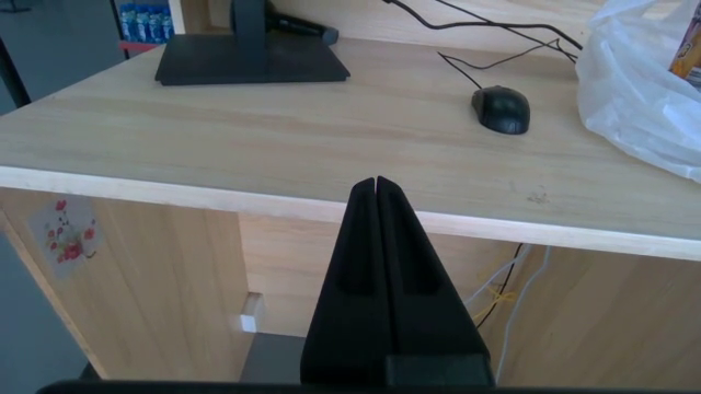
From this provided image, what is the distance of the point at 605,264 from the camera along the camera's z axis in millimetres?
618

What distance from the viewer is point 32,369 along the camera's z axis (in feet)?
3.442

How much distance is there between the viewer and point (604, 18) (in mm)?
420

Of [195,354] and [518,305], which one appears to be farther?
[518,305]

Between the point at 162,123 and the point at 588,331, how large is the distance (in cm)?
75.9

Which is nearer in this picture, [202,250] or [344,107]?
[344,107]

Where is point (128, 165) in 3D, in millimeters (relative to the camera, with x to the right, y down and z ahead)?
(-167, -33, 277)

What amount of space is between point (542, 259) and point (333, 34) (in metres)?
0.642

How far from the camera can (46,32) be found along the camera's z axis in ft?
6.325

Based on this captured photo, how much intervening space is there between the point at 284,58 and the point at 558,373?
2.591 feet

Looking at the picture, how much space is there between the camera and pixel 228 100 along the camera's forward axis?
1.252 ft

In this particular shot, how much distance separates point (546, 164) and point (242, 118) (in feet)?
0.951

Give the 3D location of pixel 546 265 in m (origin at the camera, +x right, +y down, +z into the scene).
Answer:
(0.443, 0.127, 0.776)

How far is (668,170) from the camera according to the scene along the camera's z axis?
1.066ft

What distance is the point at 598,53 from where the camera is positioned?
1.285 feet

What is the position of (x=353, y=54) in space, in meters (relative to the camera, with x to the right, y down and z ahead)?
(0.013, -0.228, 0.526)

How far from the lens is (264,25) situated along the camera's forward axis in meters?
0.462

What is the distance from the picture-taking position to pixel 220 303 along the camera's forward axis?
79.0 cm

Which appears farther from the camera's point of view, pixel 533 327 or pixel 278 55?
pixel 533 327

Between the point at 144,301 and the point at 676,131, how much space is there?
24.71 inches

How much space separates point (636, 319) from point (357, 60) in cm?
58.4

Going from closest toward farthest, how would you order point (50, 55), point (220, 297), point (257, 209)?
1. point (257, 209)
2. point (220, 297)
3. point (50, 55)

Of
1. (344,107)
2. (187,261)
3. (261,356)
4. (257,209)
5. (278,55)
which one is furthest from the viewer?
(261,356)
